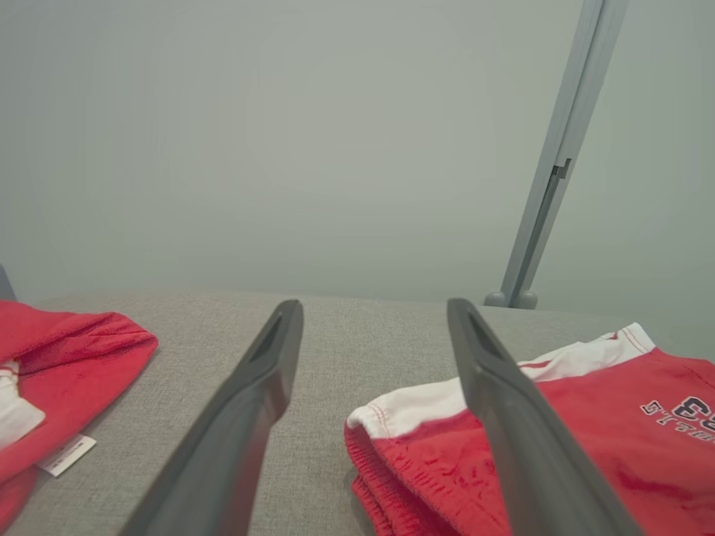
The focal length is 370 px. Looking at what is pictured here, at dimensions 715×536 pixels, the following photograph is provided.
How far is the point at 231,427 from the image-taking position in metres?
0.066

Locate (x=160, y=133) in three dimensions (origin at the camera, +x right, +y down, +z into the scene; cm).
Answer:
(-30.6, -21.0, 59.8)

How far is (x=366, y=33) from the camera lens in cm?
53.6

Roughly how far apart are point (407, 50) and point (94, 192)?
0.554 metres

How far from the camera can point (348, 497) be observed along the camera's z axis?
0.191m

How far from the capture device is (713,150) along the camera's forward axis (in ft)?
1.932

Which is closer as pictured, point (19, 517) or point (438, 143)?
point (19, 517)

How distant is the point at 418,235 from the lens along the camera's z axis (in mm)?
666

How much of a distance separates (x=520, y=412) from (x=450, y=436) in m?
0.129

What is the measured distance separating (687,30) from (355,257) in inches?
25.25

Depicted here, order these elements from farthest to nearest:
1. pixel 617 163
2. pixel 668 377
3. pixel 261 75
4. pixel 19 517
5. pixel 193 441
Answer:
pixel 617 163, pixel 261 75, pixel 668 377, pixel 19 517, pixel 193 441

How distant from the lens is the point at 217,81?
56.6 centimetres

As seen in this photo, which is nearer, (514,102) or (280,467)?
(280,467)

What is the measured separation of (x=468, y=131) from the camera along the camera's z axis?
23.18 inches

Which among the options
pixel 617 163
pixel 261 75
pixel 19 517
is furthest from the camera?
pixel 617 163

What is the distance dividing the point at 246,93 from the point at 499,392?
61.1 cm

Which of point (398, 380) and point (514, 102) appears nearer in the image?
point (398, 380)

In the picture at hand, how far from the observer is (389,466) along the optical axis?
0.164 meters

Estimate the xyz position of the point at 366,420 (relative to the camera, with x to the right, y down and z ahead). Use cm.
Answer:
(0.5, 7.4, 17.4)

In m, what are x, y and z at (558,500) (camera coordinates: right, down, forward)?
(0.030, 0.035, 0.051)

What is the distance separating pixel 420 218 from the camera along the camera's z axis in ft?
2.141

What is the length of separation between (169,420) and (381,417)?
0.144 m

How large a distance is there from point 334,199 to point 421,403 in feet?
1.615
